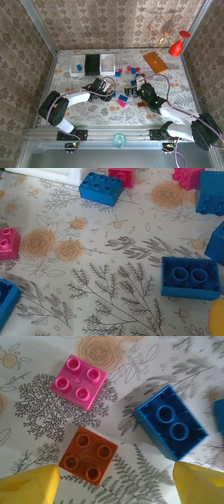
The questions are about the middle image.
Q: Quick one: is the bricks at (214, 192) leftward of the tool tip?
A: no
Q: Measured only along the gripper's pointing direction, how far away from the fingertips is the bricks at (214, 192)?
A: Around 6.9 in to go.
